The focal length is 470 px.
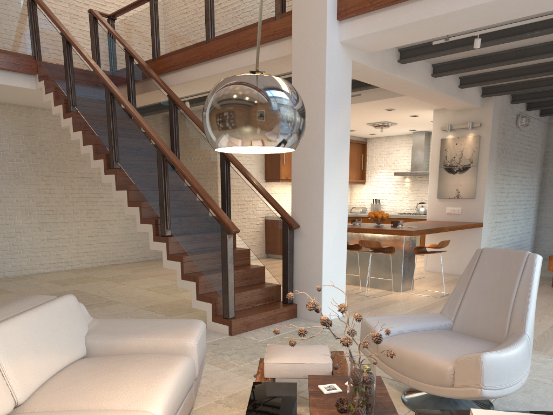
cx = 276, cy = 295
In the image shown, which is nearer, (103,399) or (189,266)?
(103,399)

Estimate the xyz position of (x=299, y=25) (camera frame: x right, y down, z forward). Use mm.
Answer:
(232, -2724, 4749)

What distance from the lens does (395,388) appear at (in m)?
3.38

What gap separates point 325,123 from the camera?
15.5 ft

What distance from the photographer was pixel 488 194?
7860mm

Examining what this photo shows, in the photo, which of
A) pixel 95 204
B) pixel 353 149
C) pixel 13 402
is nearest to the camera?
pixel 13 402

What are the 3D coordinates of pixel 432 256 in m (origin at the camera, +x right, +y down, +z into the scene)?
(2.84, -0.70, 8.55)

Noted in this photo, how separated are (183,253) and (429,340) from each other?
3.13 metres

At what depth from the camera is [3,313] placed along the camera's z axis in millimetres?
2541

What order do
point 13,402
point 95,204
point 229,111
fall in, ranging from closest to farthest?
point 229,111 < point 13,402 < point 95,204

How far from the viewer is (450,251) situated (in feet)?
27.3

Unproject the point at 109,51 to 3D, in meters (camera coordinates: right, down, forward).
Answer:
(-2.49, -3.64, 7.03)

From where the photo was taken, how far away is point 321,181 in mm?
4865

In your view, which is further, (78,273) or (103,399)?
(78,273)

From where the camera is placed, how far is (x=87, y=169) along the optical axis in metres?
8.89

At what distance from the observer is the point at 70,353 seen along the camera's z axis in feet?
8.98

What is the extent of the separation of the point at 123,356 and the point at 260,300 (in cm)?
257

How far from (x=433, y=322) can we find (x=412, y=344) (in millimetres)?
474

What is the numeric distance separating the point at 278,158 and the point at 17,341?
8.26m

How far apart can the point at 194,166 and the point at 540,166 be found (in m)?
7.69

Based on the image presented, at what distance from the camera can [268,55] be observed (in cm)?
534

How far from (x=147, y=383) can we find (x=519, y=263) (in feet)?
8.01

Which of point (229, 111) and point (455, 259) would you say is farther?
point (455, 259)
